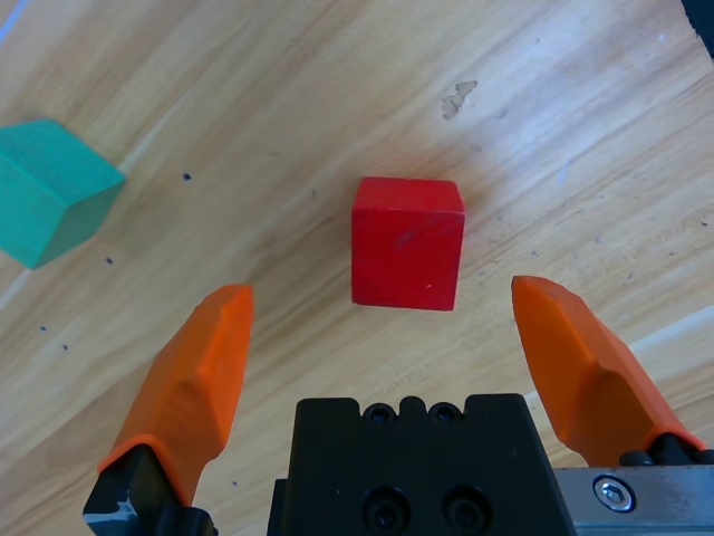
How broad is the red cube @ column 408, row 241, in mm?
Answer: 39 mm
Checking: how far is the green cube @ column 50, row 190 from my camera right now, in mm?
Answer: 166 mm
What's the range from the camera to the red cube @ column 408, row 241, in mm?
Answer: 157 mm
